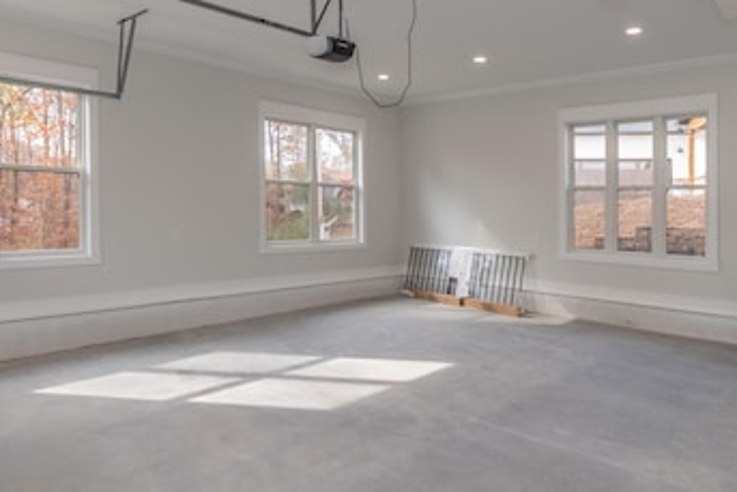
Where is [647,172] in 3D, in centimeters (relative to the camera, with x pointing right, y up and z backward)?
(319, 84, -602)

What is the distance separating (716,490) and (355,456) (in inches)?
71.4

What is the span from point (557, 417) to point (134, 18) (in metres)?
4.70

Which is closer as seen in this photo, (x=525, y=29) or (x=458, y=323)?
(x=525, y=29)

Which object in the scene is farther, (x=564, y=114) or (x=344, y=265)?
(x=344, y=265)

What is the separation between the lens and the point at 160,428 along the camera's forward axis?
11.6ft

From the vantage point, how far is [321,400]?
3.98m

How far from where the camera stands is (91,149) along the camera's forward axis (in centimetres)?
547

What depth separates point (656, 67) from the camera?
18.8 ft

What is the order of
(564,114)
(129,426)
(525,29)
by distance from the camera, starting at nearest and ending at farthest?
(129,426) < (525,29) < (564,114)

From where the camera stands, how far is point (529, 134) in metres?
6.94

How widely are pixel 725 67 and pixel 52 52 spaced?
6.49m

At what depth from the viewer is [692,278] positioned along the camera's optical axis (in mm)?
5672

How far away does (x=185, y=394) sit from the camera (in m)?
4.15

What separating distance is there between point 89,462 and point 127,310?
9.39ft

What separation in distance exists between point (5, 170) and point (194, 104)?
1884mm

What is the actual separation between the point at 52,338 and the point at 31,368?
51cm

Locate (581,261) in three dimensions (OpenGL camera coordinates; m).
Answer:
(2.61, -0.17, -6.57)

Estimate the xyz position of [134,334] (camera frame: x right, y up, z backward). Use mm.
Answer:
(-2321, -868, -5827)

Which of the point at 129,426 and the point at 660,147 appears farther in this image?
the point at 660,147

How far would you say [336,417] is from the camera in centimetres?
366

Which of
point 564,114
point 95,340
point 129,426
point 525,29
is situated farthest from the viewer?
point 564,114

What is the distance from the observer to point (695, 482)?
2710 mm
